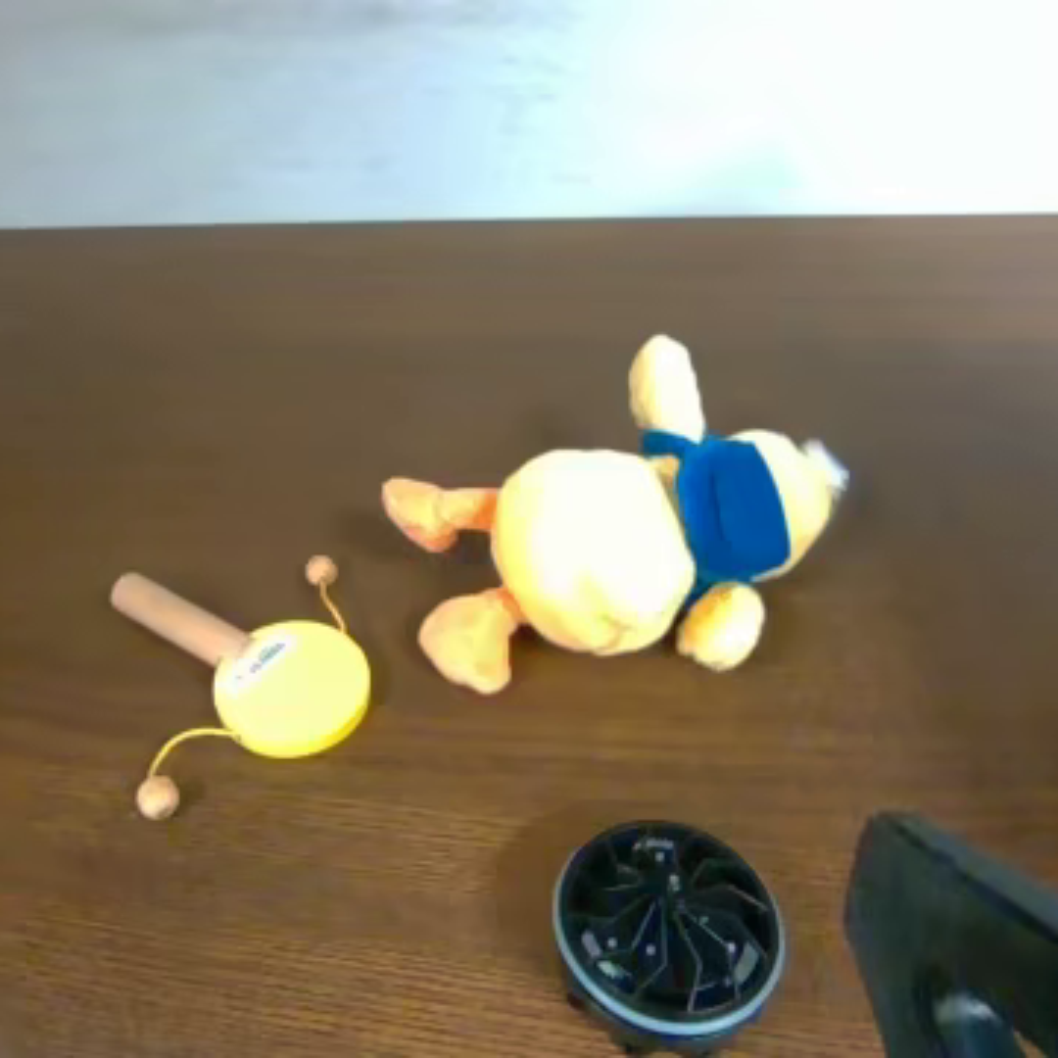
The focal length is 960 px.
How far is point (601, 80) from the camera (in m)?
0.545
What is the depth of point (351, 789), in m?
0.285
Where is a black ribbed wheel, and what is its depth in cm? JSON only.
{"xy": [668, 921], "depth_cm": 21.8}
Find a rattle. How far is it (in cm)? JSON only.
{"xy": [295, 665], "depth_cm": 30.9}
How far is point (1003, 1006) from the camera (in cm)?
7.3
